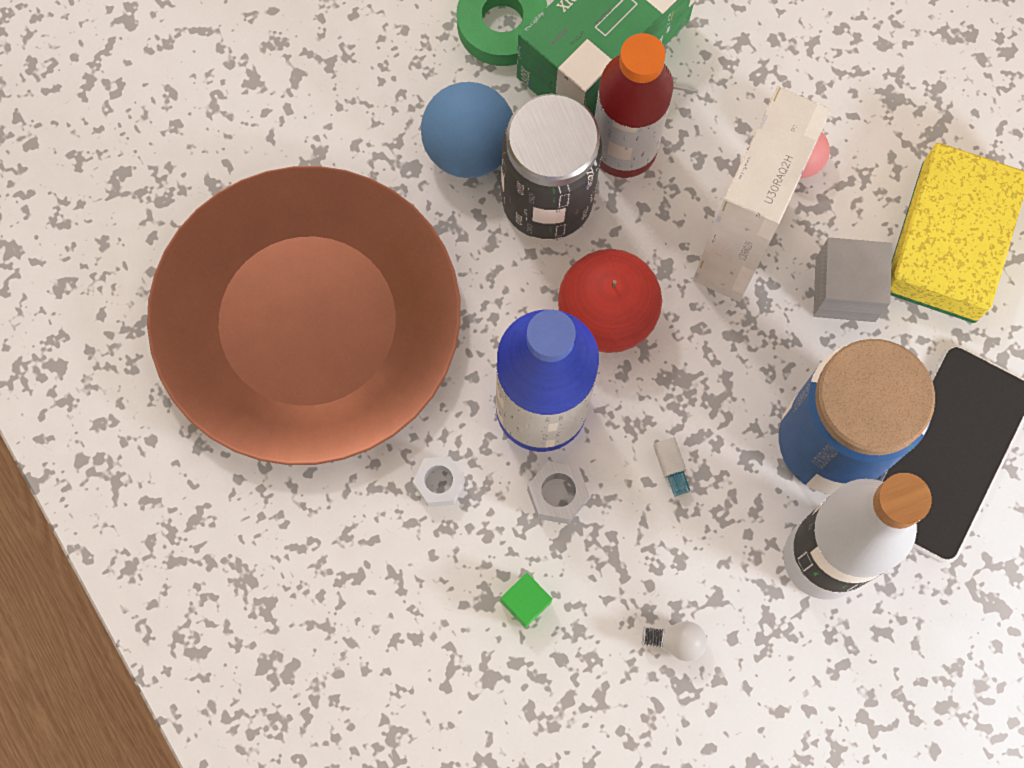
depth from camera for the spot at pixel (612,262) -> 114 centimetres or so.
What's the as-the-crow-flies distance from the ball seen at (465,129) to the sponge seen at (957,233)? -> They're about 37 centimetres apart.
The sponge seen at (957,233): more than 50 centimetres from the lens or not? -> yes
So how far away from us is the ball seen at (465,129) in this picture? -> About 117 centimetres.
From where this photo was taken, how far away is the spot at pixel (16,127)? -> Estimated at 123 centimetres.
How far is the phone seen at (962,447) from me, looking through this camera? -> The camera is 117 centimetres from the phone seen at (962,447).
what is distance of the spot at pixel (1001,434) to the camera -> Around 118 centimetres.
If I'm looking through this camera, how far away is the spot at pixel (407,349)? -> 118 centimetres from the camera.
